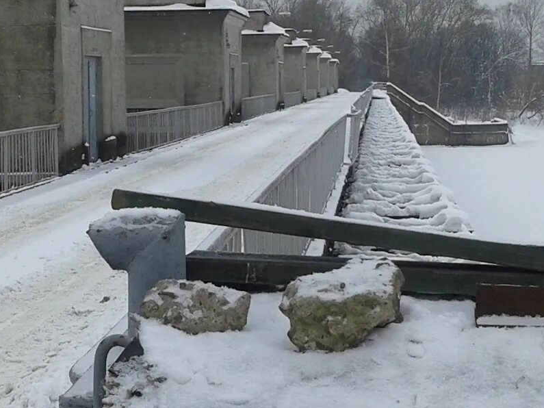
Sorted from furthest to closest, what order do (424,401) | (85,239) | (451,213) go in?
(85,239) → (451,213) → (424,401)

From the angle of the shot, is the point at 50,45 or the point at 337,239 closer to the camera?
the point at 337,239

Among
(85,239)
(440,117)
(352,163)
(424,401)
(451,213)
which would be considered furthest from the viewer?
(440,117)

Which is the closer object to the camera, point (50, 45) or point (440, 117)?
point (50, 45)

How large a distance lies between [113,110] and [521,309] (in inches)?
868

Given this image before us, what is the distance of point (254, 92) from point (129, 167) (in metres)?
35.3

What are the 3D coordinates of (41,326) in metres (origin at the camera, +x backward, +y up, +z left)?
(-8.27, -0.99, 1.85)

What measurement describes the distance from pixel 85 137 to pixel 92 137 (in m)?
0.65

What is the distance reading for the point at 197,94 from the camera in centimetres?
3808

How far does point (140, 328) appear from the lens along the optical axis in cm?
279

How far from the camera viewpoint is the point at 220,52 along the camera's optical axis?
1486 inches

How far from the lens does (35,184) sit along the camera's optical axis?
18303 millimetres

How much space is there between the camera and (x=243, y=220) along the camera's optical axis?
3.02 m

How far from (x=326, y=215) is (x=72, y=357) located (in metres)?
4.70

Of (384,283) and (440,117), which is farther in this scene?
(440,117)

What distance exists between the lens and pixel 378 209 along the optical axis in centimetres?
1289

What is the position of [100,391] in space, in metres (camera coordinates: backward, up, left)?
(-2.60, -0.47, 0.43)

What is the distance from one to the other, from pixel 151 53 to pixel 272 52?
1907cm

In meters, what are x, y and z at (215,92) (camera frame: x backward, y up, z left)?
(-37.99, 4.09, 2.06)

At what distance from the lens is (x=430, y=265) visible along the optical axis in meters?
3.16

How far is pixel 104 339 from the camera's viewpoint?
2.65 m

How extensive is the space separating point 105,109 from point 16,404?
1775cm

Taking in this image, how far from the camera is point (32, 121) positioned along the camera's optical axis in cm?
1992
